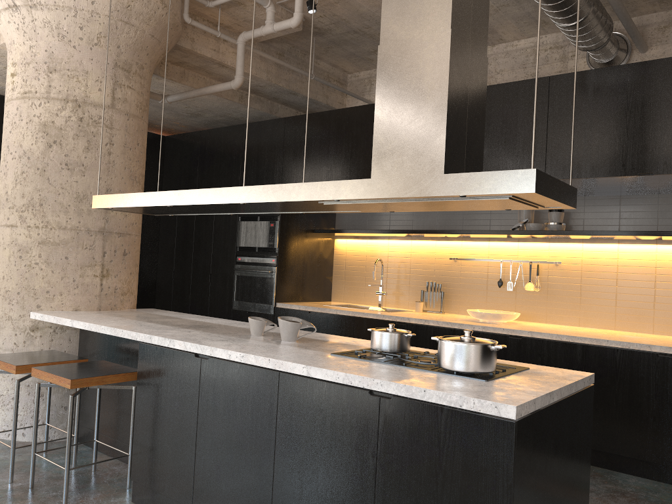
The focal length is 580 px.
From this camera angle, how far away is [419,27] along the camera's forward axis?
2.61 m

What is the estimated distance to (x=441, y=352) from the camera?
2524 mm

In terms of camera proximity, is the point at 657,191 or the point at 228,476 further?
the point at 657,191

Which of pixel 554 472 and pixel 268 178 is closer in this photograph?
pixel 554 472

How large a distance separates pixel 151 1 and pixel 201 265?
349 centimetres

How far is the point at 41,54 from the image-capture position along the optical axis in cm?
428

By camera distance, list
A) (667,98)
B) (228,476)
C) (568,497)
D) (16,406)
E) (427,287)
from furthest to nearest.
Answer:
(427,287)
(667,98)
(16,406)
(228,476)
(568,497)

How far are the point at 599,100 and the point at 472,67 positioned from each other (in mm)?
2275

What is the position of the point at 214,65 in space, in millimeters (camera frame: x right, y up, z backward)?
(-1215, 1857, -5809)

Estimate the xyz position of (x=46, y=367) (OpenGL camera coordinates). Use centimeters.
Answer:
(-171, -68, -344)

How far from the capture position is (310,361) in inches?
104

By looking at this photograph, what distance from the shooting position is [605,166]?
441cm

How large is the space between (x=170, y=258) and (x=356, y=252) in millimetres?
2495

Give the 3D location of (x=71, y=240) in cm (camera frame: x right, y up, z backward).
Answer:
(-195, 8, -429)

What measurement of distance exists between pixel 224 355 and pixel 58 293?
6.76 ft

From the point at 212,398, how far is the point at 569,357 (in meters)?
2.90

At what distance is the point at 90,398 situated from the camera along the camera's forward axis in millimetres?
4180

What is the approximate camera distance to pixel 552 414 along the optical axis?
225 cm

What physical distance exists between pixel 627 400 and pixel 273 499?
9.51ft

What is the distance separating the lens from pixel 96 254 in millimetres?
4392

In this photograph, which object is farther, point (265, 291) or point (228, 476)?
point (265, 291)

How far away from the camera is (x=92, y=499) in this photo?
3284 mm

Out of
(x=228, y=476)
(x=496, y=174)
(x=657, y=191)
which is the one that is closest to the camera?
(x=496, y=174)
